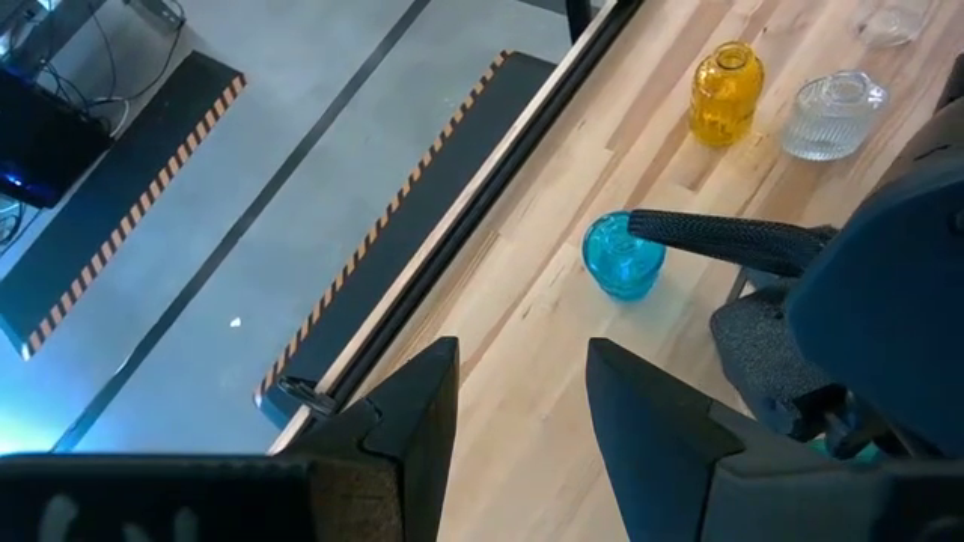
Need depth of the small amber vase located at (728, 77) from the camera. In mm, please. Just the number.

437

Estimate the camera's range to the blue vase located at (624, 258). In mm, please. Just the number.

407

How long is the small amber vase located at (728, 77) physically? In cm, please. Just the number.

10.0

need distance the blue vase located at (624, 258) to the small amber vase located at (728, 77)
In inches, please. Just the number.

7.7

